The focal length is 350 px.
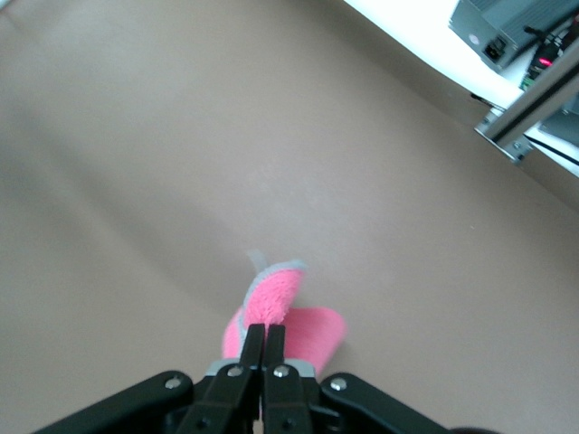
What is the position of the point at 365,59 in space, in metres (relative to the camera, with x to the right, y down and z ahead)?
(0.122, -0.265, 0.578)

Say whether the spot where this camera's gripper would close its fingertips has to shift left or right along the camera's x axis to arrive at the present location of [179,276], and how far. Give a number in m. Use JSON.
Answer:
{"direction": "left", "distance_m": 0.154}

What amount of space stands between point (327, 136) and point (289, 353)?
358 mm

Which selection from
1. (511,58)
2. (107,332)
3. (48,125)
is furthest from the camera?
(48,125)

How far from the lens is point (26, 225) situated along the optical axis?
549 mm

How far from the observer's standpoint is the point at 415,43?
1.909ft

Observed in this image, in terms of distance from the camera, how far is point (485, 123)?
1.746 ft

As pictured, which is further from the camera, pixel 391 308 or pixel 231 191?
pixel 231 191

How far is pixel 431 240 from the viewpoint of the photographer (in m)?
0.50

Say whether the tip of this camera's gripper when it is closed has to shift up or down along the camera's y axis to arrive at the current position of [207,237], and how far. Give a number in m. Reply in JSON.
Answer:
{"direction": "up", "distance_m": 0.031}

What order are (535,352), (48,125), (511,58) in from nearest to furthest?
(535,352), (511,58), (48,125)

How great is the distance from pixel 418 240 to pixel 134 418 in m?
0.47

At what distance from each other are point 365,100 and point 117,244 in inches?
17.69

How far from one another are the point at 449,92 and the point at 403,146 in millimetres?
119

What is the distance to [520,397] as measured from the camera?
1.473 feet

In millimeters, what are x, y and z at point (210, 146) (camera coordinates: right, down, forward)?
(-130, -116, 560)

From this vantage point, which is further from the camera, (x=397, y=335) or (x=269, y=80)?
(x=269, y=80)

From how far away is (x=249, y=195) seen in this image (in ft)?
1.76

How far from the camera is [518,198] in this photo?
1.670ft

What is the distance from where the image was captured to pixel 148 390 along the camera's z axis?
0.348 ft

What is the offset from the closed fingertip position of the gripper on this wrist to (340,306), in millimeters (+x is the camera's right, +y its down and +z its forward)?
(79, 64, 326)

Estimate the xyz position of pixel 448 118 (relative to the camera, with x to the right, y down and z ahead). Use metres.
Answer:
(0.245, -0.156, 0.544)

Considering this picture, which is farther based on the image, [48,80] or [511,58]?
[48,80]

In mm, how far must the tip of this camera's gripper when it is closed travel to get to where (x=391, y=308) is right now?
360

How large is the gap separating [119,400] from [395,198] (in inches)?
18.69

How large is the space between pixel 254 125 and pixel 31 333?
457mm

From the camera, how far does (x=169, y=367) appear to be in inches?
19.14
